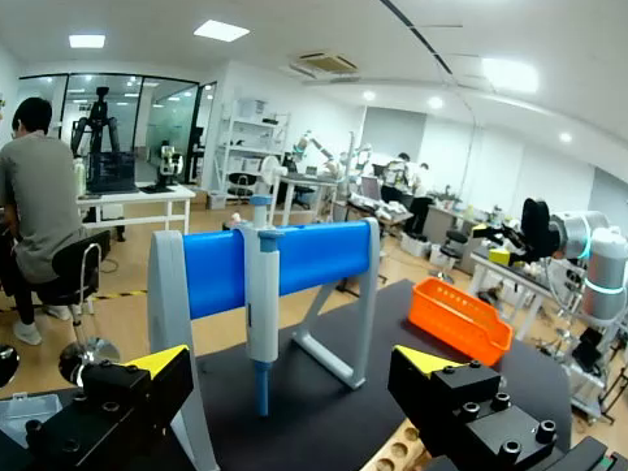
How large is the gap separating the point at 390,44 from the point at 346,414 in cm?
349.6

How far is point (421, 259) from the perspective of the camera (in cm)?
377.9

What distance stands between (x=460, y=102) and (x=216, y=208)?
13.978 ft

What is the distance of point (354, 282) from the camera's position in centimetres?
258.8

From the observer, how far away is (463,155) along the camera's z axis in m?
4.658

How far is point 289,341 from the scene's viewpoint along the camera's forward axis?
504mm

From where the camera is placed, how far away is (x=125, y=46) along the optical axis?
287.6 cm

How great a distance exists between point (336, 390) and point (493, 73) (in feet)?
11.290

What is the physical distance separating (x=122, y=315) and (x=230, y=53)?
421.6cm

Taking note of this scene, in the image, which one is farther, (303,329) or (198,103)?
(198,103)

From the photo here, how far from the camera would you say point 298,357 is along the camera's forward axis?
0.469 meters

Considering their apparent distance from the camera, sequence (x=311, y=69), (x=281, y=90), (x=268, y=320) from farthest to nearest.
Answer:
(x=281, y=90) → (x=311, y=69) → (x=268, y=320)

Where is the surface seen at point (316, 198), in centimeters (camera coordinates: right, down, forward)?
(5.1, -65.3, 485.9)

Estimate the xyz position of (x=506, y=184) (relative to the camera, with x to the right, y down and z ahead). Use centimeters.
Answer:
(351.7, -96.6, 408.3)

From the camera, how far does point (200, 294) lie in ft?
0.686

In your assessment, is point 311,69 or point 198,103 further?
point 198,103

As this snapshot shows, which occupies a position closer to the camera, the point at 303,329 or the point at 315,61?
the point at 303,329

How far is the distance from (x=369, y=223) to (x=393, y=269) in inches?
115.79

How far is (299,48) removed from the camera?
329.0 cm

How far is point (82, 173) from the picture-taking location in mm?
1134

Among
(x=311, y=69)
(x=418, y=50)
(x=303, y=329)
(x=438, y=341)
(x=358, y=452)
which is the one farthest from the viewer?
(x=311, y=69)

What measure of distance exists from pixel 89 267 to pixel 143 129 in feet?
16.098

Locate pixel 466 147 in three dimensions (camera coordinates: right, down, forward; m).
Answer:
(2.975, -1.717, 4.602)
